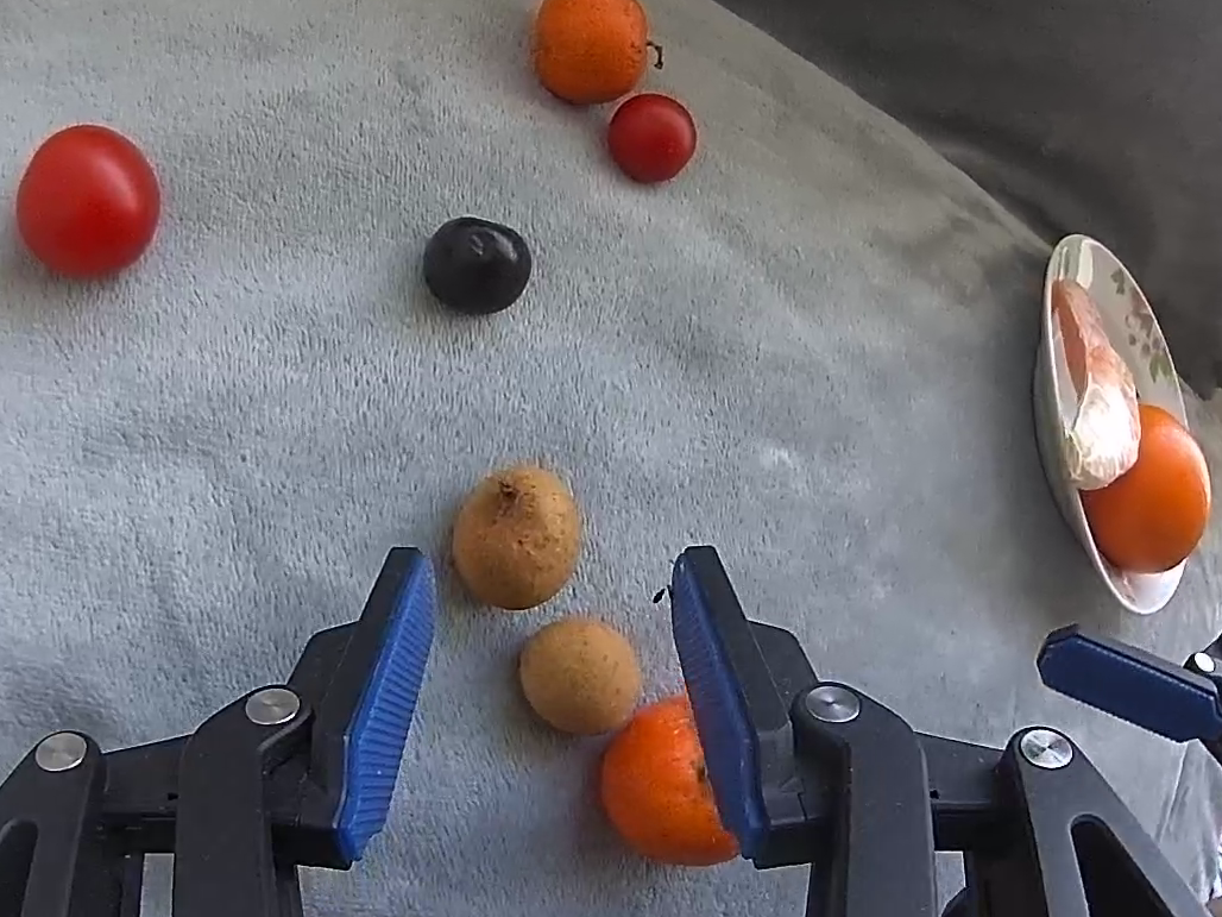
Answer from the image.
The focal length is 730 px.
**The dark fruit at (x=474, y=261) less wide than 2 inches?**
yes

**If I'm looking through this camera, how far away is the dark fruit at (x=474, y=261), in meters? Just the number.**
0.157

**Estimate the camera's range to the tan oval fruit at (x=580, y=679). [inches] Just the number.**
5.4

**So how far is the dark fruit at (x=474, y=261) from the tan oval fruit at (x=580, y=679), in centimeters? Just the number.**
9.1

